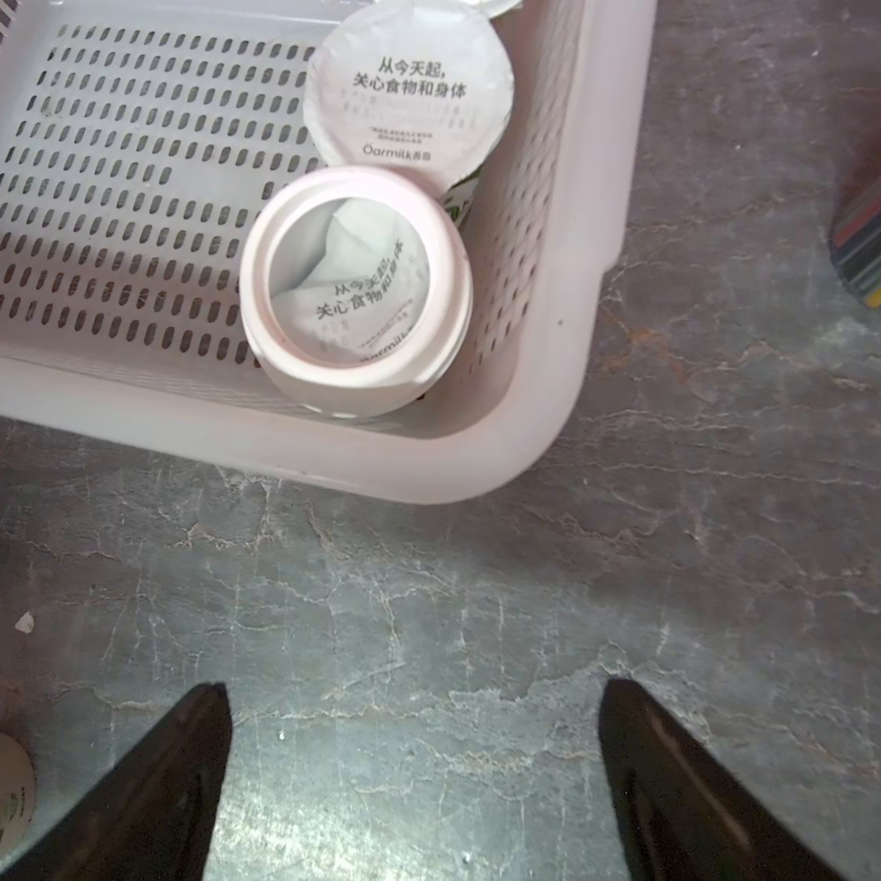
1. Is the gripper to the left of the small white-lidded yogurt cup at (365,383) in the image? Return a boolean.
false
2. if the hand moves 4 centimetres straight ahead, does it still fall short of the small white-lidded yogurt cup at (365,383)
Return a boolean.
true
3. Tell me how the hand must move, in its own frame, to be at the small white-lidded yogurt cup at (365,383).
left by 1.3 centimetres / up by 3.8 centimetres / forward by 6.6 centimetres
